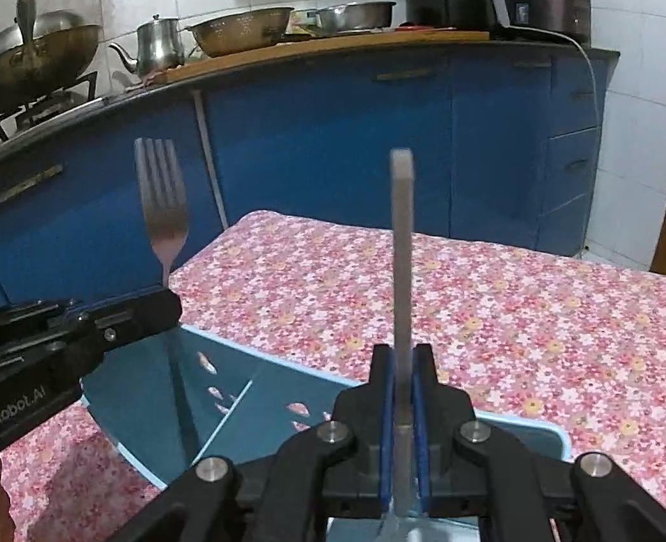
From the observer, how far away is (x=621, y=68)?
89.2 centimetres

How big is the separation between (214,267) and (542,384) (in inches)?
13.35

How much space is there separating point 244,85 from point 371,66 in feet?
0.707

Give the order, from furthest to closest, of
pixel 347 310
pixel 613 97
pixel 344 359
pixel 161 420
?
pixel 613 97
pixel 347 310
pixel 344 359
pixel 161 420

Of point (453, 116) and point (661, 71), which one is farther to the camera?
point (661, 71)

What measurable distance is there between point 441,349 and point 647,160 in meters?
1.226

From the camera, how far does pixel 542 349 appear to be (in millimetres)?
257

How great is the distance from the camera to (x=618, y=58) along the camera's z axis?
2.904 ft

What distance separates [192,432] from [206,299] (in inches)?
7.33

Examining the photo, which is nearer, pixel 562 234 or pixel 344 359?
pixel 344 359

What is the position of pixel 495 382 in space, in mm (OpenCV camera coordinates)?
(108, 78, 243)

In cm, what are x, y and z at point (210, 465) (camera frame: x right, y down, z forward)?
(-2.6, 3.8, 6.9)

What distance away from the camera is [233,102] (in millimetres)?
508

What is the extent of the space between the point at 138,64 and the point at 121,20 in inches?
5.86

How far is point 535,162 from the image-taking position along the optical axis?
3.002 ft

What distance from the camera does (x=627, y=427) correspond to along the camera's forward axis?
18.4 cm

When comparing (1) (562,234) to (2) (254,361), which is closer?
(2) (254,361)

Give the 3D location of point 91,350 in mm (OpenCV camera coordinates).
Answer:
(-88, 28, 120)

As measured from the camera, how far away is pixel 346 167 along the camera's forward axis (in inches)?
25.58

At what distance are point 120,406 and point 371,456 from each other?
0.469 feet

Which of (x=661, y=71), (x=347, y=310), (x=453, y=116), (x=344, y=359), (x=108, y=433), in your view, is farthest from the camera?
(x=661, y=71)

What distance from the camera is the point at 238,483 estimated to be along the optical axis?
0.226 ft

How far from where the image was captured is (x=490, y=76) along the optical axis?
2.331 feet
